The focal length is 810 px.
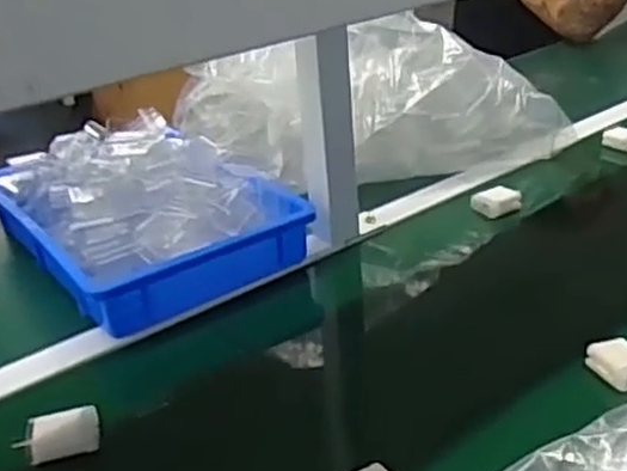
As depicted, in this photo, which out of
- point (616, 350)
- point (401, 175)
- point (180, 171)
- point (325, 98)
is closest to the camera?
point (616, 350)

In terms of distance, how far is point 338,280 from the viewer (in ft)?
3.00

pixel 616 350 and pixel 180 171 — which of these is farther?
pixel 180 171

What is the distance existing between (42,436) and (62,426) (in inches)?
0.66

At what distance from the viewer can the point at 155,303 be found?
78.3 cm

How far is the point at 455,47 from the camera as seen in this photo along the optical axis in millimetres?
1026

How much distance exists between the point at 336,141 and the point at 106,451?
377 mm

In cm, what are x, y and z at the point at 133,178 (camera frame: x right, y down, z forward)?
(-19.7, -6.2, 92.2)

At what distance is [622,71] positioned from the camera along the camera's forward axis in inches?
64.04

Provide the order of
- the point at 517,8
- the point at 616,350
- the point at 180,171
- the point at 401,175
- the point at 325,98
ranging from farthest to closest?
the point at 517,8 > the point at 401,175 > the point at 180,171 > the point at 325,98 > the point at 616,350

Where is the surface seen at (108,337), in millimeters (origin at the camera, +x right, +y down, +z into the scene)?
(-190, 96, 778)

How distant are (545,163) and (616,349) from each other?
18.62 inches

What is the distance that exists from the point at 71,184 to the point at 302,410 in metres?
0.40

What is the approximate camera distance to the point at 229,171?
2.912ft

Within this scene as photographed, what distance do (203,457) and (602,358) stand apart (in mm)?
412

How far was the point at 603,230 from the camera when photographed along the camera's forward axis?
5.984ft

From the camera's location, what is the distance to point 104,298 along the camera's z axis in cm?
74.0

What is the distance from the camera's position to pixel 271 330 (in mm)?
872

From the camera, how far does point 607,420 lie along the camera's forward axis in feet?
1.62

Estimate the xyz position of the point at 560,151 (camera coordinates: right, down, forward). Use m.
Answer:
(0.330, -0.113, 1.062)

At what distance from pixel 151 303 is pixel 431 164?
42.0 cm

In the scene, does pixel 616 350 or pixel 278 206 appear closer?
pixel 616 350

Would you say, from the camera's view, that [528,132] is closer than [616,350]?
No
